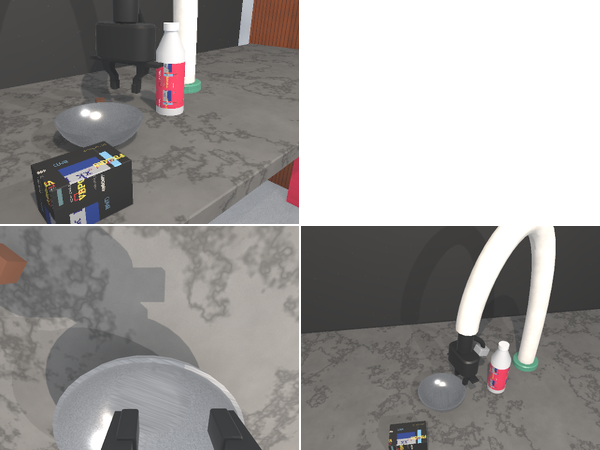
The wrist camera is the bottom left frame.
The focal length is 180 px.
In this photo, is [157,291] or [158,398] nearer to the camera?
[157,291]

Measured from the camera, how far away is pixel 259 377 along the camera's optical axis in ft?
0.52

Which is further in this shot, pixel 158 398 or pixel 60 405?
pixel 158 398

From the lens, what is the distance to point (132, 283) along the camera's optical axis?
0.428 ft

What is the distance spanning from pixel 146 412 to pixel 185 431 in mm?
43

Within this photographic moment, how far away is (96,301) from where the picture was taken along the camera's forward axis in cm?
13.6

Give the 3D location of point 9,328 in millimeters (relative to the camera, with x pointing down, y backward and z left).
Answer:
(-8, -147, 117)

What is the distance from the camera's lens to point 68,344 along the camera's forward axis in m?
0.15

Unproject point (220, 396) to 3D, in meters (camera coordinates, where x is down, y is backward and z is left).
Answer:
(0.044, -0.131, -0.053)

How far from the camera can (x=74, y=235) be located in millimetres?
120

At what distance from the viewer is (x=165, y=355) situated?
6.01 inches

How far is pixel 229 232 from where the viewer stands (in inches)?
4.57

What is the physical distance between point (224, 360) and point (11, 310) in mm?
181

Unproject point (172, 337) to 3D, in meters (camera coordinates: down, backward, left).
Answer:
(-0.001, -0.146, -0.019)

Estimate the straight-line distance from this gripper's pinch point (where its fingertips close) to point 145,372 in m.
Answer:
0.07

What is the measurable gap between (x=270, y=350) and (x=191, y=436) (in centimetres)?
10.7

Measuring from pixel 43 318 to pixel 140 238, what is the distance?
9.8 cm

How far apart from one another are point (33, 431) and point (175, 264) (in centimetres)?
22.3

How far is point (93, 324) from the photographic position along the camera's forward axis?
0.14 meters

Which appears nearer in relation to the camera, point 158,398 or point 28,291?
point 28,291

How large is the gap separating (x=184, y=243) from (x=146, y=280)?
35mm

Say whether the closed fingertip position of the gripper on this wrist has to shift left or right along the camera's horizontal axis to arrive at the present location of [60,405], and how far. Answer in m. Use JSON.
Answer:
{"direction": "left", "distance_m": 0.074}

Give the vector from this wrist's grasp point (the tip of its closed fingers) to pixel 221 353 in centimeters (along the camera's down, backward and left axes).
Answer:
(-2.6, -6.8, -5.0)

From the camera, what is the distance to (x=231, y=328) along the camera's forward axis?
141mm

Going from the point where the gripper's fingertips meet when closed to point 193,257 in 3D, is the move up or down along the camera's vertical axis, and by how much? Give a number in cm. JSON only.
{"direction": "up", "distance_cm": 9.5}
